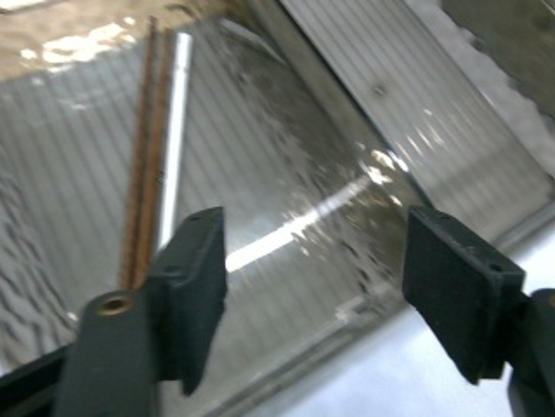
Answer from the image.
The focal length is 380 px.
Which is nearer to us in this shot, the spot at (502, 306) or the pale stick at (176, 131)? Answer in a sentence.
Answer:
Of the spot at (502, 306) and the pale stick at (176, 131), nearest the camera position is the spot at (502, 306).
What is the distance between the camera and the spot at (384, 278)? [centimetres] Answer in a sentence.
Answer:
The distance from the camera to the spot at (384, 278) is 22.6 centimetres.
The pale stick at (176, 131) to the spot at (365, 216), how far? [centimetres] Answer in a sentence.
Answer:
The spot at (365, 216) lies at a distance from the pale stick at (176, 131) of about 13.3 centimetres.
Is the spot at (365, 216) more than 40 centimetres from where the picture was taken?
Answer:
no
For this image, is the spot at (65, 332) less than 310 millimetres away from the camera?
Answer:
yes
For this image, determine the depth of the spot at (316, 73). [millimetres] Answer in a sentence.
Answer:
The range from the camera to the spot at (316, 73) is 186 millimetres.
